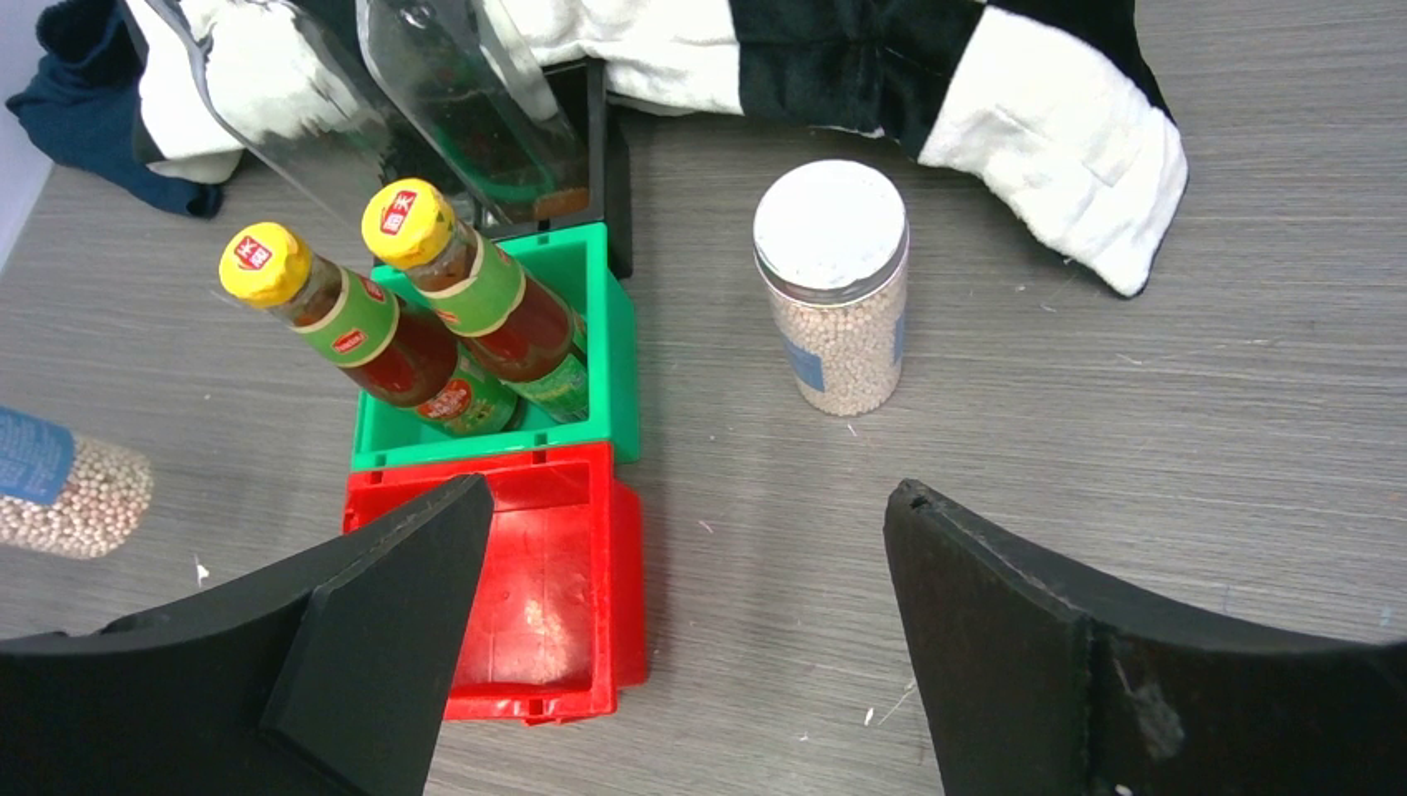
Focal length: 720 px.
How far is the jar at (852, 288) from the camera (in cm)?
28.1
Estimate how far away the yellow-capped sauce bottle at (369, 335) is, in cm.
32.4
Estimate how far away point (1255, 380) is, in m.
0.350
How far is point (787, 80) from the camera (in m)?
0.360
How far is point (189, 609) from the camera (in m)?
0.081
